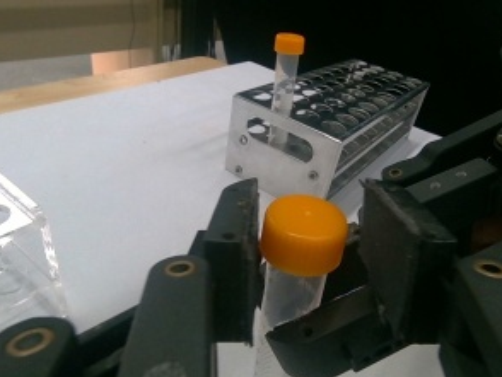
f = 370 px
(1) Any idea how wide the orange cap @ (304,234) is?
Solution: 2.0cm
